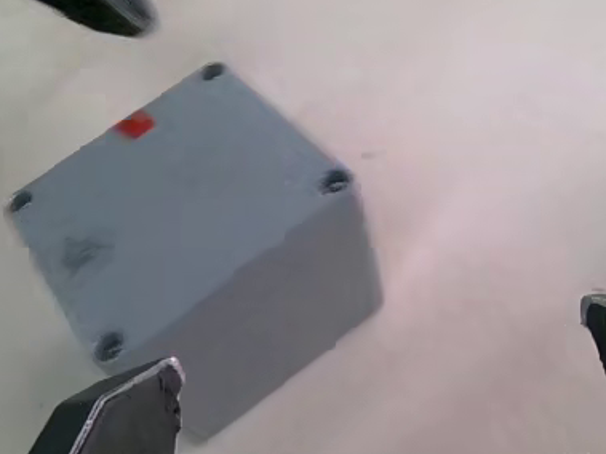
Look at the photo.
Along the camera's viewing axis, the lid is 6.2 inches out.
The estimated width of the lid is 2.9 inches.
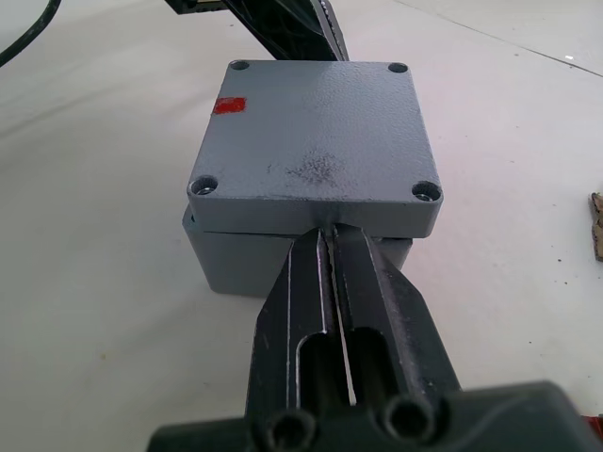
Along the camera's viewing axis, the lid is 4.3 inches out.
